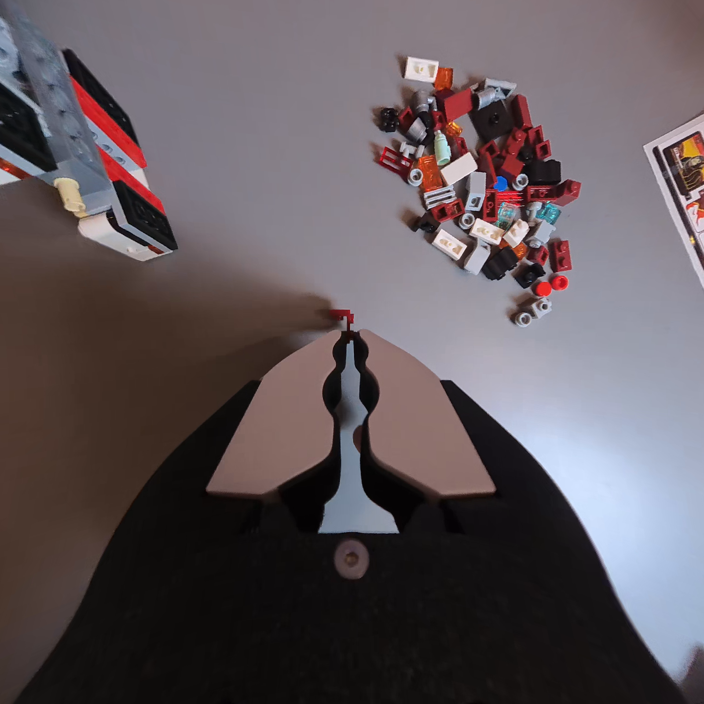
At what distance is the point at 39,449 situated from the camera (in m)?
0.143

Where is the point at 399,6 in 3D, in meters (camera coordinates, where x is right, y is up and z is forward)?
(0.024, 0.175, 0.150)

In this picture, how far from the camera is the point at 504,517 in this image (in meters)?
0.059

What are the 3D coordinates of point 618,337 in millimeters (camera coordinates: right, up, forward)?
(150, 8, 166)

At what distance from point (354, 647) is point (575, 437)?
17.8 cm

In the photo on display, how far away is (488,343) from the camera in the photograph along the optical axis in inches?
6.31

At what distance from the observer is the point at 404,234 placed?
0.507 feet

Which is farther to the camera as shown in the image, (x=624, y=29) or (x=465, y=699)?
(x=624, y=29)

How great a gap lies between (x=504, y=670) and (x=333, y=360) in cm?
8.1

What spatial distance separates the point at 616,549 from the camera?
0.557ft

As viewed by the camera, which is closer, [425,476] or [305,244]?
[425,476]

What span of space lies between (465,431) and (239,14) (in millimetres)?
214

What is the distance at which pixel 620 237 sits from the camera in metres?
0.164

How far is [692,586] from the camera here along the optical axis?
0.175 metres

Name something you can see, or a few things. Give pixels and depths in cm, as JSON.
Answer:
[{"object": "sticker sheet", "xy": [682, 182], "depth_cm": 16.5}, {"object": "grey table", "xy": [266, 114], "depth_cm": 14.7}, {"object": "small red bracket", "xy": [343, 315], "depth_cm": 14.6}]

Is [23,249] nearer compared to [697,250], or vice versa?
[23,249]

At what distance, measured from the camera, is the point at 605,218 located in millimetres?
163

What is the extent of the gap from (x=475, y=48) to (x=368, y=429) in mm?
202
